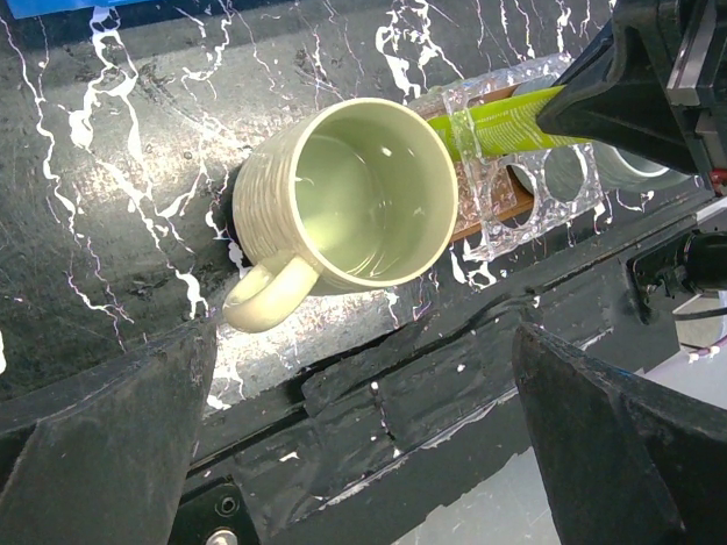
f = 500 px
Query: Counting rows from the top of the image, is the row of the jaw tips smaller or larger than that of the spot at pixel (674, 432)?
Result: The row number is smaller for the jaw tips.
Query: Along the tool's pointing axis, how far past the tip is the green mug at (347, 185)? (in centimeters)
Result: The green mug at (347, 185) lies ahead of the gripper tips, along the gripper axis, by 15.7 centimeters.
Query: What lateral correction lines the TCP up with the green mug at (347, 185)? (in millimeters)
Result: Centering the tool tip on the green mug at (347, 185) calls for a sideways translation of 12 millimeters left.
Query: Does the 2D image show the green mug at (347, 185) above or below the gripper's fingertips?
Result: In the 2D image, the green mug at (347, 185) is above the gripper's fingertips.
